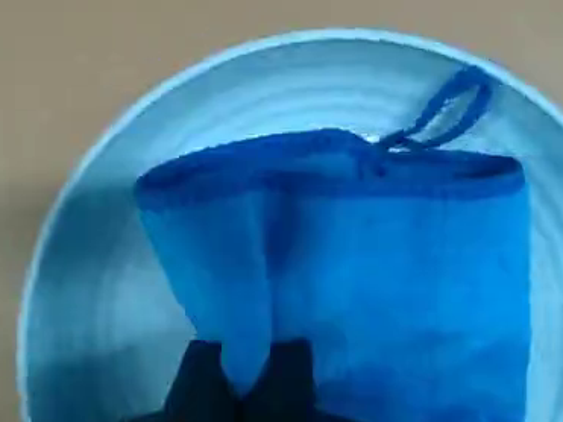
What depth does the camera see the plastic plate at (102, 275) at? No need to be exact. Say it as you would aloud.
nineteen centimetres
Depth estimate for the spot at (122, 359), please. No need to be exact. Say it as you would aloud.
twenty centimetres
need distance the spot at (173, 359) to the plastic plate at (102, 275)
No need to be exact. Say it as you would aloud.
four centimetres
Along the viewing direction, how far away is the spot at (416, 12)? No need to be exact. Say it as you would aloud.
twenty centimetres
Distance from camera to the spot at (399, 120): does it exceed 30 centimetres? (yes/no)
no
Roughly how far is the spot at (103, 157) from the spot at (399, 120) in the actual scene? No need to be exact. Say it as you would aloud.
ten centimetres
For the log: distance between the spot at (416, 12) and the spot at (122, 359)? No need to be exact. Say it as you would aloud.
sixteen centimetres
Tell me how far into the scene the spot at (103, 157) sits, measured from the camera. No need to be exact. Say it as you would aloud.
eighteen centimetres
